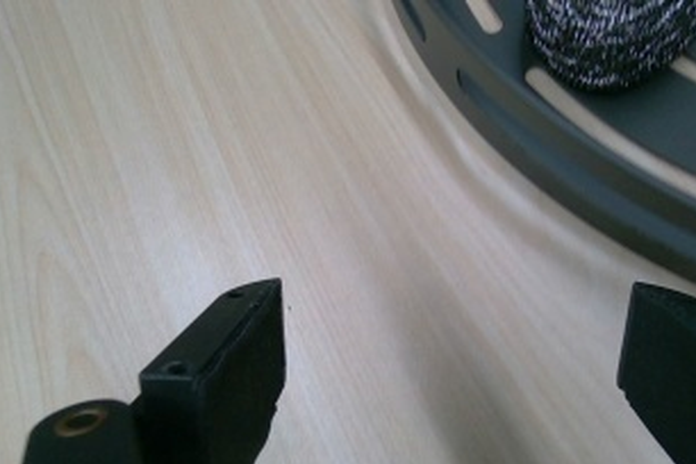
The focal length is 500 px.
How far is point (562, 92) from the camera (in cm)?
18.1
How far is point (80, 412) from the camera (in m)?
0.07
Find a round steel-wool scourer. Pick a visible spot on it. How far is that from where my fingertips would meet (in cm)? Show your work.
Where the fingertips would meet: pixel (443, 301), depth ≈ 11.2 cm
Round steel-wool scourer: pixel (608, 39), depth ≈ 15.4 cm
Ahead = object depth - fingertip depth = 15.4 - 11.2 = 4.2 cm
Right of the fingertips ≈ 5.5 cm
Down from the fingertips ≈ -7.9 cm
Distance = √(ahead² + right² + down²) = √(4.2² + 5.5² + (-7.9)²) = 10.5 cm
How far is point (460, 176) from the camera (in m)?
0.18
